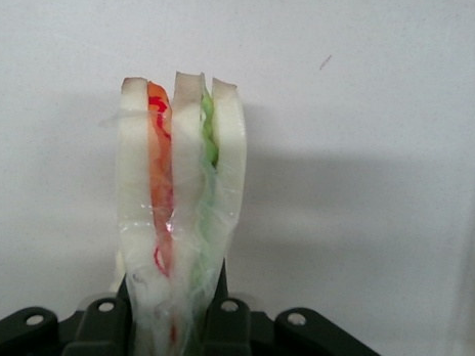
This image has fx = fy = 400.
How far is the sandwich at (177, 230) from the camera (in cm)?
13.1
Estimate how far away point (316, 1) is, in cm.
21.8
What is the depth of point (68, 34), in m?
0.216
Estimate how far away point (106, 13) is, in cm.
21.6
